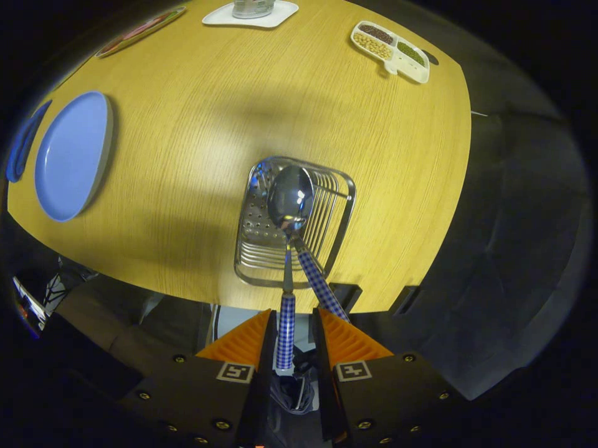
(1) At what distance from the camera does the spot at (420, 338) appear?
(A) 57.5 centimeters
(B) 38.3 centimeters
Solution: A
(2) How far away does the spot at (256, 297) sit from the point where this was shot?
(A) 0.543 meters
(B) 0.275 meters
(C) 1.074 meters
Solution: B
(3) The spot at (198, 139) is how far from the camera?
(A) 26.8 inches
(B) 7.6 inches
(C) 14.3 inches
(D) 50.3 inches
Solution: B
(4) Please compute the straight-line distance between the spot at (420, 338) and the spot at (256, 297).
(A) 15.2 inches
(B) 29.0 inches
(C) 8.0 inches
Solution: B
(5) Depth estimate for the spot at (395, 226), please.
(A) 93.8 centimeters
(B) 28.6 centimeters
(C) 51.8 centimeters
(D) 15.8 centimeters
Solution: B
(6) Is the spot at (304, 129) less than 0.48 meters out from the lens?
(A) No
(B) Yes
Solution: B
